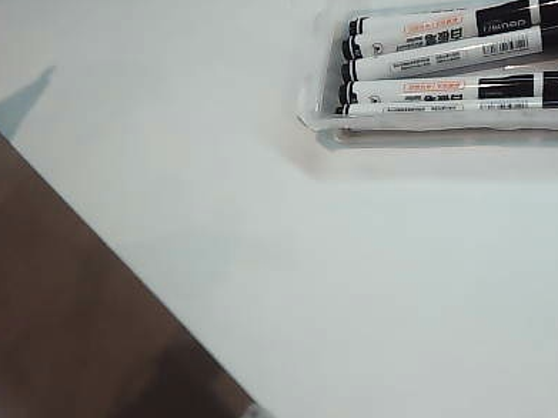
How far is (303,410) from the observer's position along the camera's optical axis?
319mm

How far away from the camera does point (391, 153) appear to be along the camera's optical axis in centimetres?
36.2

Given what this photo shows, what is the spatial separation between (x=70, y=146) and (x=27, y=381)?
0.156m

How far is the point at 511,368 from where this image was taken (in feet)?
0.963

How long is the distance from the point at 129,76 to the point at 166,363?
210mm

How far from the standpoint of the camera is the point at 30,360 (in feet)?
1.273

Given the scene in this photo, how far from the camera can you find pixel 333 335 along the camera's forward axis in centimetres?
33.0

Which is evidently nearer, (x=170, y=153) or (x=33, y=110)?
(x=170, y=153)

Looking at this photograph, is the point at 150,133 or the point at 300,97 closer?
the point at 300,97

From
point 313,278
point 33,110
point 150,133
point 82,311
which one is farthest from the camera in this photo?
point 33,110

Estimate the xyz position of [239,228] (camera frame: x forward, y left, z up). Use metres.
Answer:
(0.375, 0.023, -0.011)

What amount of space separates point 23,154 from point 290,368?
25.5 cm

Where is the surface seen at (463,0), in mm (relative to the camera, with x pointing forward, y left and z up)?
(381, -110, 125)

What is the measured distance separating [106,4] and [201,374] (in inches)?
12.01

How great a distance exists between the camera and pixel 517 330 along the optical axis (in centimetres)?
30.0

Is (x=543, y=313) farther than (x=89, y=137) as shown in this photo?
No

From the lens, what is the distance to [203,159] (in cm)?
40.6

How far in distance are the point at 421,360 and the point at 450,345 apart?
0.050 feet

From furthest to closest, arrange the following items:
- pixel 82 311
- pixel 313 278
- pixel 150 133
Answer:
pixel 150 133
pixel 82 311
pixel 313 278

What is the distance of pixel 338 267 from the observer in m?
0.344

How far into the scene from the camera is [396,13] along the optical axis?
15.83 inches

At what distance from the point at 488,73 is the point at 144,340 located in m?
0.243

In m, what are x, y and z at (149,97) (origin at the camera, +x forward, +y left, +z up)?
(0.445, 0.088, 0.076)
